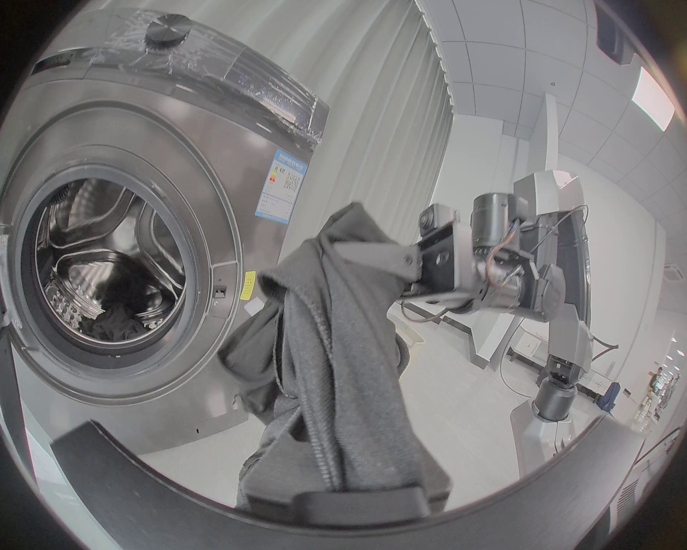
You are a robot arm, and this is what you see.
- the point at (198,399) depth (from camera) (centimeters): 28
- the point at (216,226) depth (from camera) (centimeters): 23
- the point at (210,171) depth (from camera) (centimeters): 19
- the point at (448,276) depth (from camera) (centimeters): 11
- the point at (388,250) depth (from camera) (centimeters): 13
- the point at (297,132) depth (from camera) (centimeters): 24
